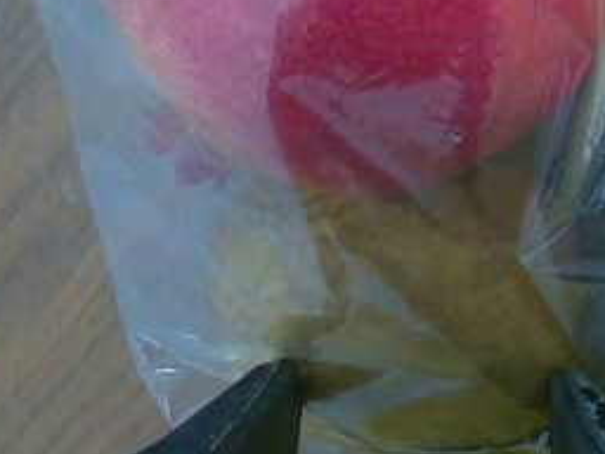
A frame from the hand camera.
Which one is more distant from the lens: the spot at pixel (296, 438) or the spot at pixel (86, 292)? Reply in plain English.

The more distant is the spot at pixel (86, 292).

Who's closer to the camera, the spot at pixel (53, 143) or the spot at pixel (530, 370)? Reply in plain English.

The spot at pixel (530, 370) sits closer.

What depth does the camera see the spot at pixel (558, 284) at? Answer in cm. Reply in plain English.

It's 13.5cm away.

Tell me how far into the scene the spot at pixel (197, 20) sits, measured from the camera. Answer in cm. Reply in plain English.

12.5cm from the camera.

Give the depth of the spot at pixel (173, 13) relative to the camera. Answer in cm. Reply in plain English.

Looks like 12.6cm.

